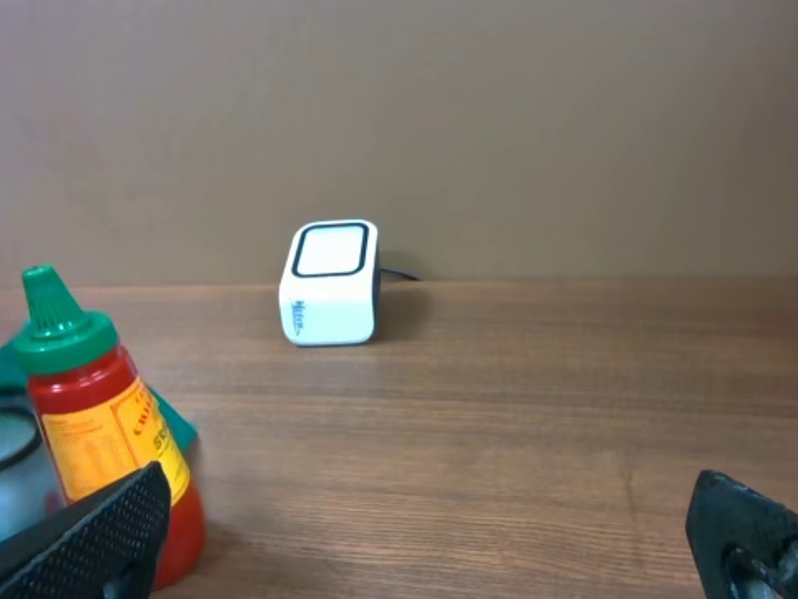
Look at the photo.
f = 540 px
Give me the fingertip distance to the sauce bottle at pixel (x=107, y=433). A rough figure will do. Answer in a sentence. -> The sauce bottle at pixel (x=107, y=433) sits 23 centimeters from the gripper's fingertips.
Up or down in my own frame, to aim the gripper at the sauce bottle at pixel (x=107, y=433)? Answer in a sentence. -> In gripper coordinates, the vertical direction toward the sauce bottle at pixel (x=107, y=433) is down.
